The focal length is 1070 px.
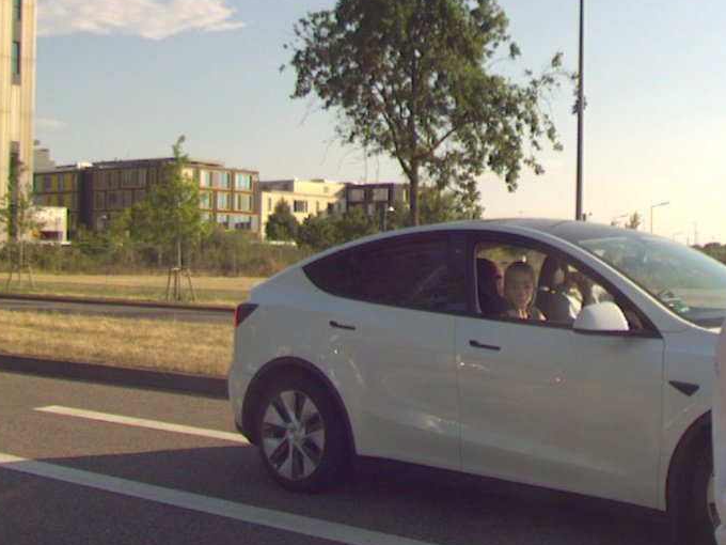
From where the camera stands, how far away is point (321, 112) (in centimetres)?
2960

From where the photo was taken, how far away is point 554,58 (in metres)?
28.4

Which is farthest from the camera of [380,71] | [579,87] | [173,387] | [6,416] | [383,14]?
[380,71]

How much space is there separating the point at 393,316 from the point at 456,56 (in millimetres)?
22947

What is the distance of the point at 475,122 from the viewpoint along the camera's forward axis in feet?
91.8

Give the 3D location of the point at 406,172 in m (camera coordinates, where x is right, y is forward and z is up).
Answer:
(1.25, 29.44, 2.69)

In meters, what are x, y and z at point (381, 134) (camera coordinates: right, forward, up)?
(0.63, 32.32, 4.10)

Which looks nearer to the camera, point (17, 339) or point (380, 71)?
point (17, 339)

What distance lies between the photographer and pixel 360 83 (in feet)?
96.8

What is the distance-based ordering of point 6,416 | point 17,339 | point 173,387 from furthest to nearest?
1. point 17,339
2. point 173,387
3. point 6,416

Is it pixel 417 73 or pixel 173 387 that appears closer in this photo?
pixel 173 387

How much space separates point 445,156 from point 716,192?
27.6 meters

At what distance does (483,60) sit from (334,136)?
4.67m

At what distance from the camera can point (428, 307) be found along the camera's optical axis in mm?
5890

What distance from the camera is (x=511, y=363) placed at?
537 centimetres

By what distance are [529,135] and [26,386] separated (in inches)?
766

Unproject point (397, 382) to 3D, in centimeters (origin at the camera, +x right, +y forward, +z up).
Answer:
(20, 588, -58)

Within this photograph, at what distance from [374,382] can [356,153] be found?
996 inches

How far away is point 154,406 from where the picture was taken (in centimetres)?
1015

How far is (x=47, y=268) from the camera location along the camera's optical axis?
3207 inches

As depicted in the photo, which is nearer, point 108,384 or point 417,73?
point 108,384

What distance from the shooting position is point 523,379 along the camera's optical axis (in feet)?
17.5

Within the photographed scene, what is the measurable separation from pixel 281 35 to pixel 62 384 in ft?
57.2
